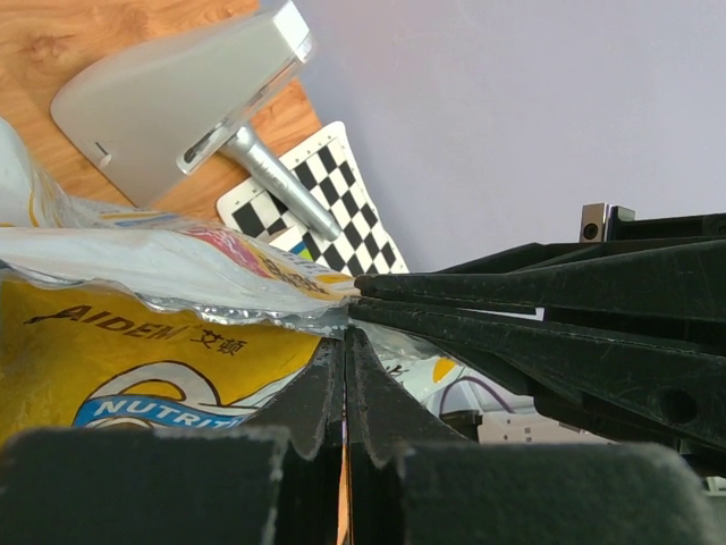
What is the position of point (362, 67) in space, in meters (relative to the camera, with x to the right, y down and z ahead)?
(-0.002, -0.305, 0.731)

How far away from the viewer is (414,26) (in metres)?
0.681

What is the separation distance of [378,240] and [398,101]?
0.700 ft

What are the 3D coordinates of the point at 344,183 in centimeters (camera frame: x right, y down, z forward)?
(-2.9, -13.4, 74.1)

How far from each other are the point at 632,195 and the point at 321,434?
0.761 meters

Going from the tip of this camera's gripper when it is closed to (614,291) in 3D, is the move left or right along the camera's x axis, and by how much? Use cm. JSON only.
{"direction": "right", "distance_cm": 6.6}

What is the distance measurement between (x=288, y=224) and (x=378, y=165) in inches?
10.50

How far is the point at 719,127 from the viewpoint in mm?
634

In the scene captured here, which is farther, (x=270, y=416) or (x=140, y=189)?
(x=140, y=189)

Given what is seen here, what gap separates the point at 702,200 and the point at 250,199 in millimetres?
611

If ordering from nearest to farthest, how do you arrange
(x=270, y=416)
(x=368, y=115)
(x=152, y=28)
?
(x=270, y=416) → (x=152, y=28) → (x=368, y=115)

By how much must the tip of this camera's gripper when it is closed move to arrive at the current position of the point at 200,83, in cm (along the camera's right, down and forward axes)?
(-10.9, -15.1, 19.0)

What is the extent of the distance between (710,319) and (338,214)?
613mm

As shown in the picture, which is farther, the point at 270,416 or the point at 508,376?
the point at 508,376

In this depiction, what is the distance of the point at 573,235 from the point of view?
2.514 ft

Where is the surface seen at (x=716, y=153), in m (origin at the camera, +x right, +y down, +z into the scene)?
(0.463, -0.156, 0.650)

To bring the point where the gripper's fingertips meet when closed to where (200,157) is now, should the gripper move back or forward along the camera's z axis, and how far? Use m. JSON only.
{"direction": "forward", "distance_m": 0.233}

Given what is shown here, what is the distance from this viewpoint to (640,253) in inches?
4.66

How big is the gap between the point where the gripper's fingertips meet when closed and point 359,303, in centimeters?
1.4

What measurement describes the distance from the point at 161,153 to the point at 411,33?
450 mm

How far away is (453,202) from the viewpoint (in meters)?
0.801

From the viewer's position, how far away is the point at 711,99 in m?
0.621

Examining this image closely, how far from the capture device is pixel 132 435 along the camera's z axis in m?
0.034

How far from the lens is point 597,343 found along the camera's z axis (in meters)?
0.118

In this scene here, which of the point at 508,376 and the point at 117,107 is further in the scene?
the point at 117,107

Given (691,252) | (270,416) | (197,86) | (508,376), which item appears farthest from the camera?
(197,86)

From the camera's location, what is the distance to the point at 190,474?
31 mm
